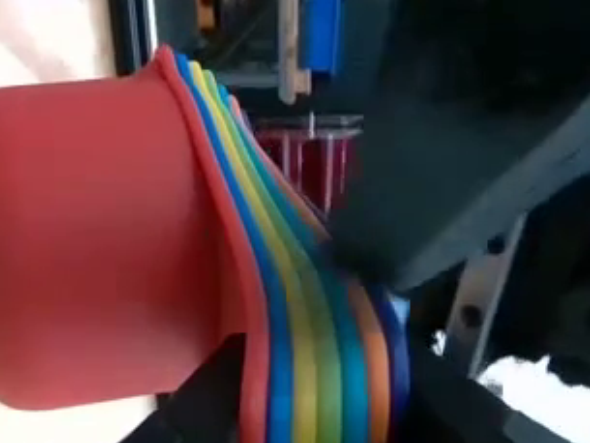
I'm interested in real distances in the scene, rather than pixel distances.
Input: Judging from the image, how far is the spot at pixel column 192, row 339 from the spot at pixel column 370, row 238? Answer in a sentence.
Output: That's roughly 41 millimetres.
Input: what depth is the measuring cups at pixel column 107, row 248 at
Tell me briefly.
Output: Estimated at 103 millimetres.
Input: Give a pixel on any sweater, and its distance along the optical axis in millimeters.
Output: This photo doesn't show any sweater.
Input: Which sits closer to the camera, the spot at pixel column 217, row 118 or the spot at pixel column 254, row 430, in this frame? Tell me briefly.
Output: The spot at pixel column 254, row 430, it seems.
